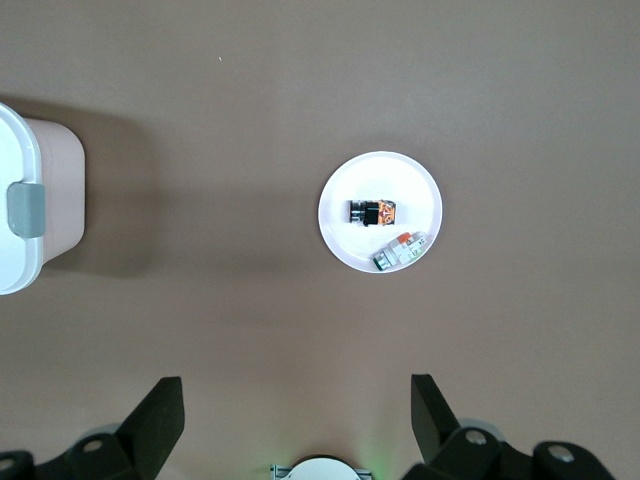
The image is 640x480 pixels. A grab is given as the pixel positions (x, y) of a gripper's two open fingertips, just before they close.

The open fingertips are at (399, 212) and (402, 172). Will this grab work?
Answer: No

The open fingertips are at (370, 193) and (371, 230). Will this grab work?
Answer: Yes

